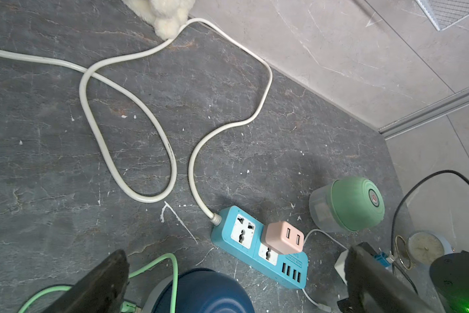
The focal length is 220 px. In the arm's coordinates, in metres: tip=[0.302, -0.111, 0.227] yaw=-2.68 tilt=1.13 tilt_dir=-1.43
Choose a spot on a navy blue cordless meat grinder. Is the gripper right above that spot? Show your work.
Navy blue cordless meat grinder: pixel (206, 308)
Spot straight below the gripper: (132, 279)
Offset right in the image ≈ 0.035 m
Offset up in the image ≈ -0.021 m
Image right, in the arm's axes = (cos(yaw), sin(yaw)) = (cos(-2.68), sin(-2.68)) = (-0.895, -0.445)
Image up, in the arm's axes = (-sin(yaw), cos(yaw)) = (0.445, -0.895)
Move = offset right * image right + offset up * image up = 0.035 * (-0.895, -0.445) + (-0.021) * (0.445, -0.895) = (-0.041, 0.003) m
Goal = tip + move = (0.302, -0.111) + (-0.041, 0.003) = (0.261, -0.108) m
Length of the move = sqrt((-0.041)^2 + 0.003^2) = 0.041 m
Lined up (within 0.02 m)? 0.041 >= 0.02, so no
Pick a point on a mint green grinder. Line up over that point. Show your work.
Mint green grinder: pixel (356, 204)
Spot straight below the gripper: (132, 279)
Offset right in the image ≈ 0.310 m
Offset up in the image ≈ 0.102 m
Image right, in the arm's axes = (cos(yaw), sin(yaw)) = (cos(-2.68), sin(-2.68)) = (-0.895, -0.445)
Image up, in the arm's axes = (-sin(yaw), cos(yaw)) = (0.445, -0.895)
Move = offset right * image right + offset up * image up = 0.310 * (-0.895, -0.445) + 0.102 * (0.445, -0.895) = (-0.232, -0.229) m
Goal = tip + move = (0.302, -0.111) + (-0.232, -0.229) = (0.070, -0.340) m
Length of the move = sqrt((-0.232)^2 + (-0.229)^2) = 0.326 m
Lined up to begin with (within 0.02 m)? 0.326 >= 0.02, so no
